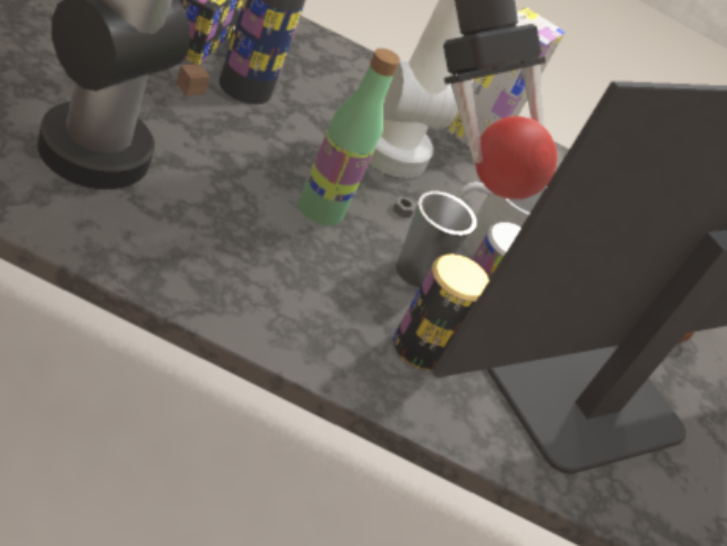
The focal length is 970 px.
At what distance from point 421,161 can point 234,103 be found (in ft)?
0.87

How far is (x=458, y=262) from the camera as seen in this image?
102.5 cm

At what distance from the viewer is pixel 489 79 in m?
1.38

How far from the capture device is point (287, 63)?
142.7cm

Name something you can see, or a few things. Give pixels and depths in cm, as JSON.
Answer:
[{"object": "bottle", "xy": [273, 5], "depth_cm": 121.7}, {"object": "monitor", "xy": [664, 251], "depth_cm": 92.9}, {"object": "can", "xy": [439, 310], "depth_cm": 100.8}]

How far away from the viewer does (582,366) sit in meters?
1.16

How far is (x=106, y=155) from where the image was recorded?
3.552 ft

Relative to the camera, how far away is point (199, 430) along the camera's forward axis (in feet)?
5.47

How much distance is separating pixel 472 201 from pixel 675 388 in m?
0.37

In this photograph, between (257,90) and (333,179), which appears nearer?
(333,179)

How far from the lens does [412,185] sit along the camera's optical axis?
131.7cm

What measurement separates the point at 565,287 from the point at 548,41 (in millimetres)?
542

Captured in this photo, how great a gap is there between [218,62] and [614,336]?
2.250ft

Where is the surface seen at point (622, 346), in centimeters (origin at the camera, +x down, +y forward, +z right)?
(7.9, 103.9, 27.8)

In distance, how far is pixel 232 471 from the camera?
64.26 inches

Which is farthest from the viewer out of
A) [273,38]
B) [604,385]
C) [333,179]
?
[273,38]

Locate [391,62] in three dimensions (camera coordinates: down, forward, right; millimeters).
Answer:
(-231, 1056, 31)

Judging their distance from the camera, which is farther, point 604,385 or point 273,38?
point 273,38
